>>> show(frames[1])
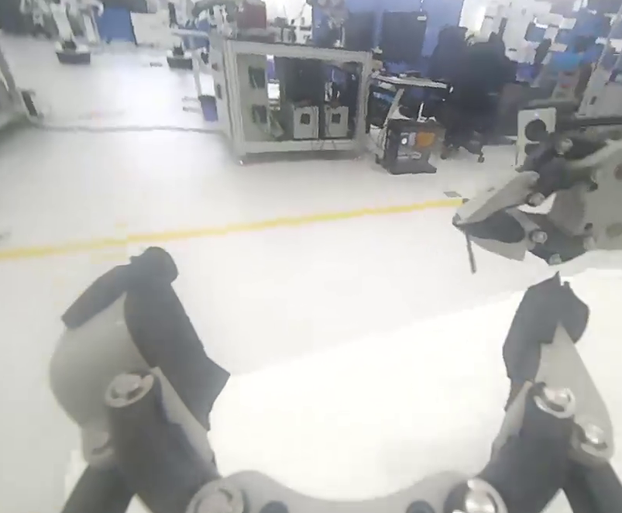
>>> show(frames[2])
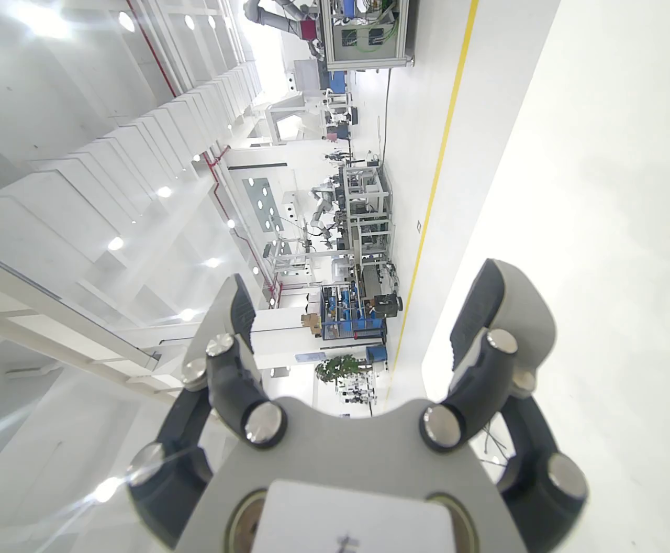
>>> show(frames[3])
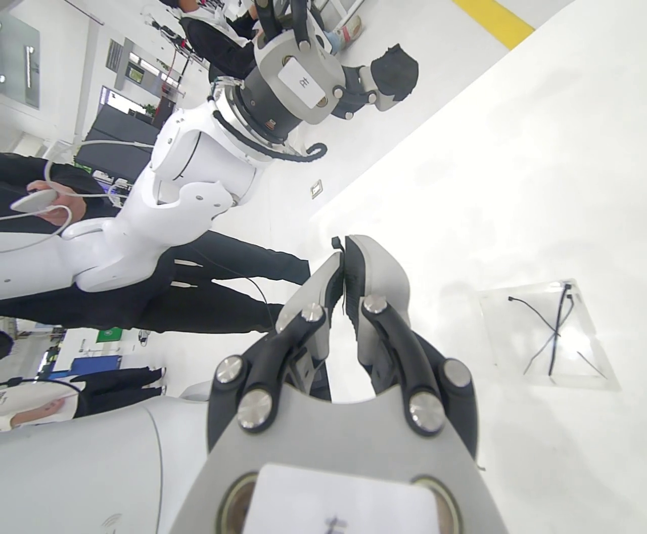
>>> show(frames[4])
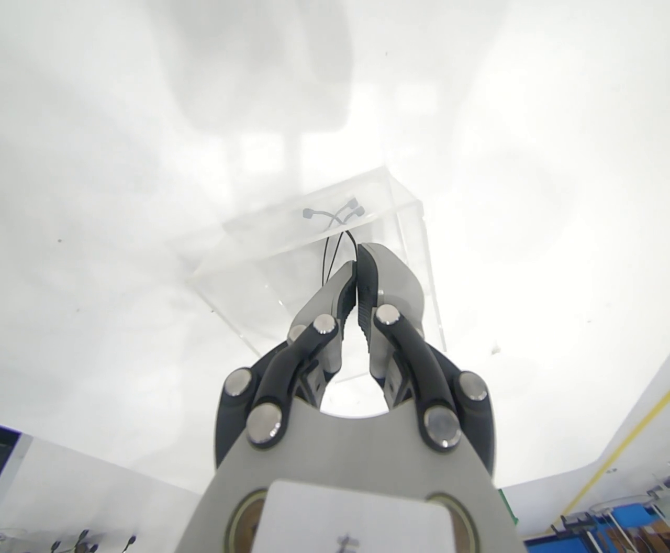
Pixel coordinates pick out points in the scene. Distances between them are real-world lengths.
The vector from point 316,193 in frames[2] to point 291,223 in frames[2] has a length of 2.5 m.
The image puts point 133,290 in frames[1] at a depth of 0.1 m.
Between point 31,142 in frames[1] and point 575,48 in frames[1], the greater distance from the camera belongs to point 575,48 in frames[1].
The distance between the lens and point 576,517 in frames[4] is 3.3 m.
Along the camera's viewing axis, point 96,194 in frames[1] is 2.6 m out.
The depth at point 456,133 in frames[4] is 0.1 m.
